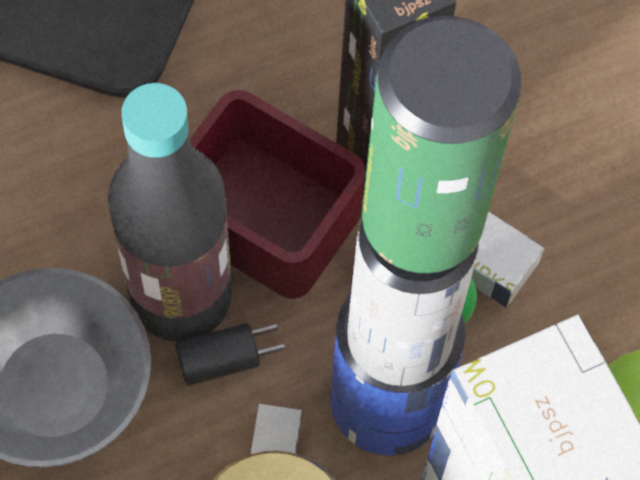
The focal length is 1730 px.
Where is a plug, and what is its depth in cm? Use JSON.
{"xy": [221, 353], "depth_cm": 97.9}
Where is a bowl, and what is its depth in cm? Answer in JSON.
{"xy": [66, 366], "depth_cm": 99.2}
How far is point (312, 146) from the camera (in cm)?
100.1
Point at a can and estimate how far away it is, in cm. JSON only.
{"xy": [437, 141], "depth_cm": 62.7}
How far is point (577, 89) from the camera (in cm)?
107.4
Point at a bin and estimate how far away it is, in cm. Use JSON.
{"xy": [280, 191], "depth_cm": 103.9}
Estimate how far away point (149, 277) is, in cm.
91.6
